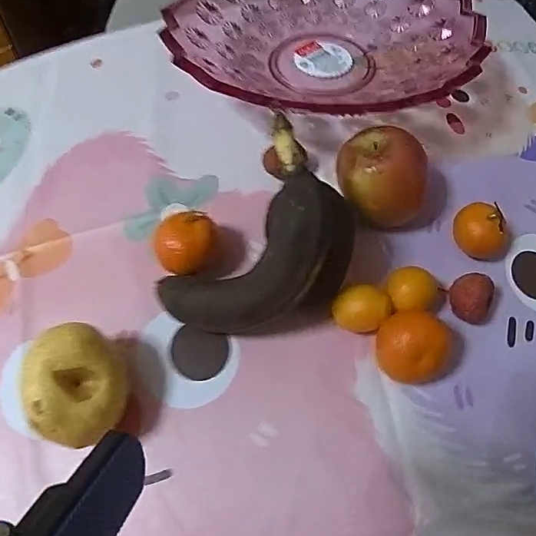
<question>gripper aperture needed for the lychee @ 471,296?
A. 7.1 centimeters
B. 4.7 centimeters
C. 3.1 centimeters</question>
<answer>C</answer>
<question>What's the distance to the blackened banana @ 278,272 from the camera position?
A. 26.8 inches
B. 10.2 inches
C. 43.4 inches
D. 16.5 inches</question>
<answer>B</answer>
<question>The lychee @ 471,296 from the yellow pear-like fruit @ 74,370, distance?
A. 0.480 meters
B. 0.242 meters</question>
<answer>B</answer>
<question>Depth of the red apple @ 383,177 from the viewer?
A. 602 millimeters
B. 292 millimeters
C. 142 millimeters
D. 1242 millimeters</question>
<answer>B</answer>
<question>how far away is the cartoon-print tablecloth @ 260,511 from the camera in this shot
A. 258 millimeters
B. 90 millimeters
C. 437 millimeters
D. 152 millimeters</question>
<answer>A</answer>
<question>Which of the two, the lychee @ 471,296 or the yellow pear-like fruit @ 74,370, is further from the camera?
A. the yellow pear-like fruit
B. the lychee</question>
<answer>B</answer>
